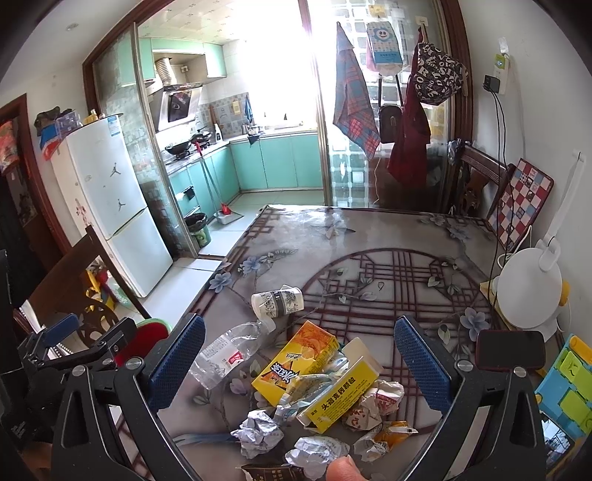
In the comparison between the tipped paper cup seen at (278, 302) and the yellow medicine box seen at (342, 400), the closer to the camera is the yellow medicine box.
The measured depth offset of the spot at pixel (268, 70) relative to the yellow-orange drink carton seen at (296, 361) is 209.4 centimeters.
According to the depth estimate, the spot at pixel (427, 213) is 66.3 centimeters from the camera.
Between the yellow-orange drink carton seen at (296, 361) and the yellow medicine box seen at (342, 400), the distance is 9.0 centimeters.
